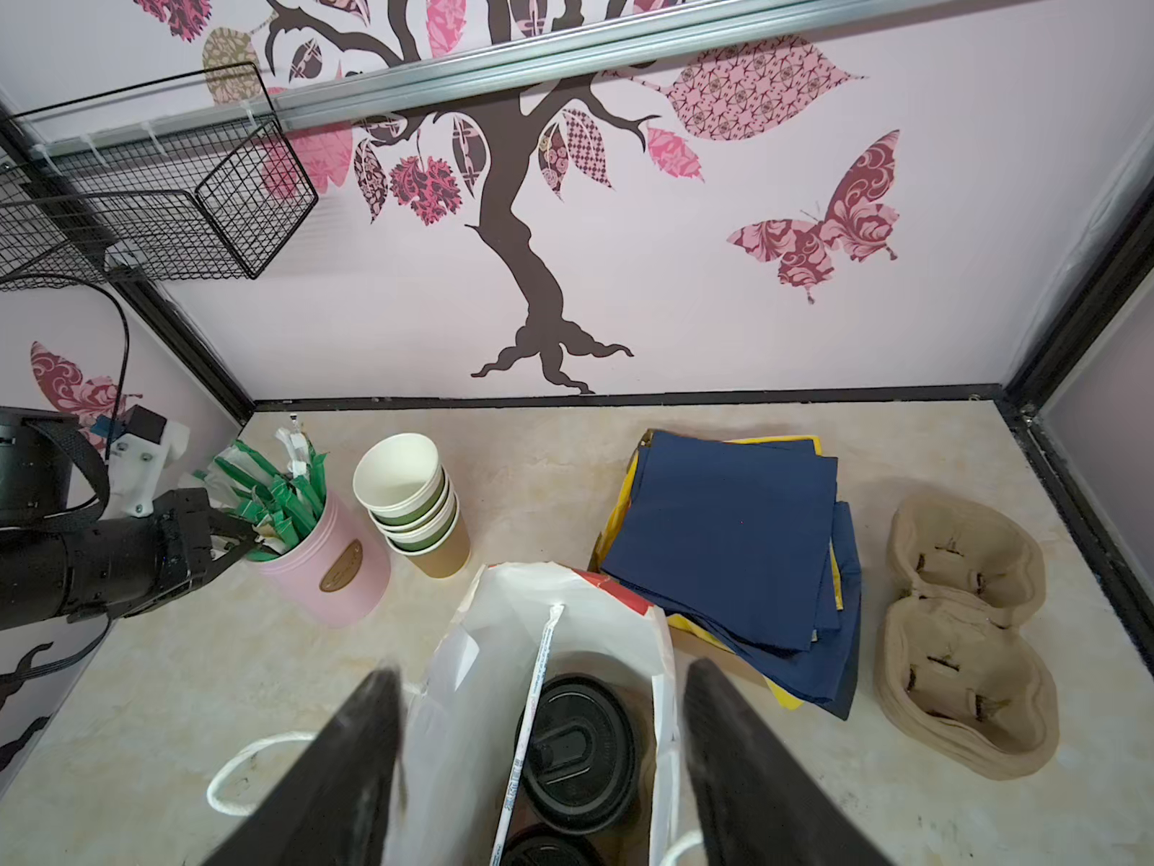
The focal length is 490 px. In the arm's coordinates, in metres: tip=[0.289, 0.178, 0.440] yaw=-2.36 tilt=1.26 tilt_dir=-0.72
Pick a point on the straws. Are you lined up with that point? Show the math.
Straws: at (275, 491)
Where the gripper would land if lowered straight down: below the image
Error right in the image ≈ -0.295 m
Error up in the image ≈ 0.242 m
Image right, in the arm's axes = (cos(yaw), sin(yaw)) = (cos(-2.36), sin(-2.36)) = (-0.710, -0.704)
Image up, in the arm's axes = (-sin(yaw), cos(yaw)) = (0.704, -0.710)
Move = error right × image right + error up × image up = -0.295 × (-0.710, -0.704) + 0.242 × (0.704, -0.710) = (0.380, 0.036) m
Target = tip + move = (0.289, 0.178) + (0.380, 0.036) = (0.669, 0.214) m
Distance to move = √(0.380² + 0.036²) = 0.382 m
Lined up (within 0.02 m)? 0.382 ≥ 0.02, so no
